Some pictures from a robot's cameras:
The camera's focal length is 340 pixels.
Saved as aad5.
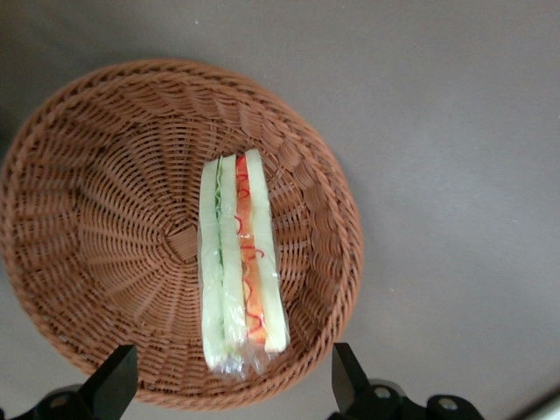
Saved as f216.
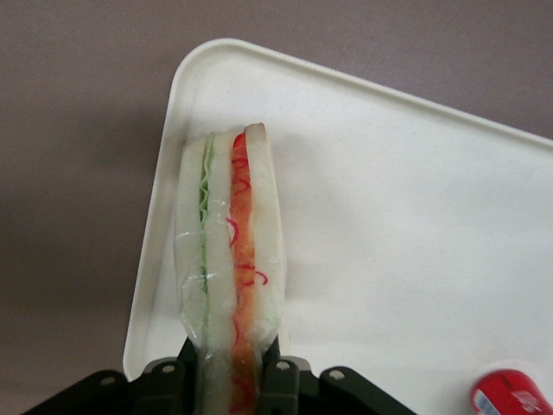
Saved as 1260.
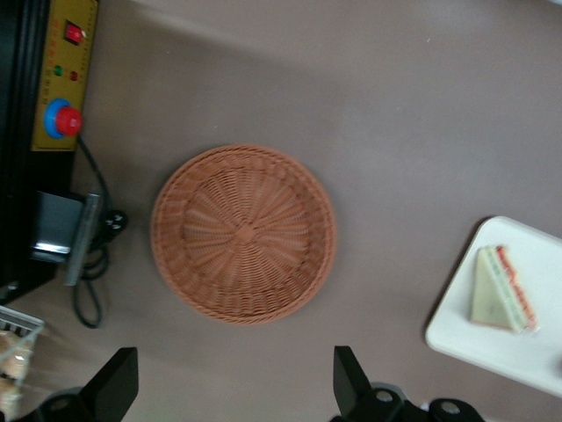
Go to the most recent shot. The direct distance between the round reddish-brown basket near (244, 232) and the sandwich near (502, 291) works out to 43 cm.
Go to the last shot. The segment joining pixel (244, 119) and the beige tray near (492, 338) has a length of 59 cm.
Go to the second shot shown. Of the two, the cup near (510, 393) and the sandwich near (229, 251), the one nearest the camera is the sandwich.
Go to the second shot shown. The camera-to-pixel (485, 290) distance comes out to 24 cm.
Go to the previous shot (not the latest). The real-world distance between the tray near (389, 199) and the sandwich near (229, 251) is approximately 12 cm.
